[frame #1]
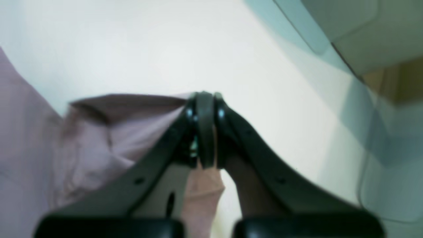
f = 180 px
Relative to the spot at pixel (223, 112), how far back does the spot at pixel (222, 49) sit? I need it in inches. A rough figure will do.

7 in

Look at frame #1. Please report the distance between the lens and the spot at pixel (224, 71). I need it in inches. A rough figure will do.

10 in

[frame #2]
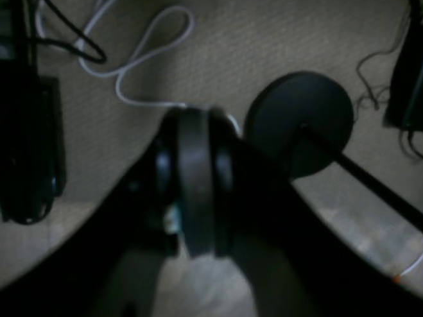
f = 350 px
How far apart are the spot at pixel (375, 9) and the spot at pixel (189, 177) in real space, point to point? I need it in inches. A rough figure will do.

26 in

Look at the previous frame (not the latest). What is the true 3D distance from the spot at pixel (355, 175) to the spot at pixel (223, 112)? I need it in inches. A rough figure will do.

16 in

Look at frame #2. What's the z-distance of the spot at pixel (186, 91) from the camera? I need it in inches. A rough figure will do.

24 in

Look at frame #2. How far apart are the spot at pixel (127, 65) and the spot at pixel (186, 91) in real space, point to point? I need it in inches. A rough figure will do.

4 in

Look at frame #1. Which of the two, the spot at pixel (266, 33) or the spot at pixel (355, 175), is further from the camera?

The spot at pixel (355, 175)

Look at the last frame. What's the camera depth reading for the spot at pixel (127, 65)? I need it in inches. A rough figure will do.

22 in

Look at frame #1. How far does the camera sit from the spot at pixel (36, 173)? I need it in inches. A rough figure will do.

6 in

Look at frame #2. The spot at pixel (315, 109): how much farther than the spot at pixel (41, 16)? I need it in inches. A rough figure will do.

6 in

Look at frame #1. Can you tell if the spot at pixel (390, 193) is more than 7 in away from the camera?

Yes

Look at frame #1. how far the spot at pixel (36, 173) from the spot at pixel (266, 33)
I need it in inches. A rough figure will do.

14 in

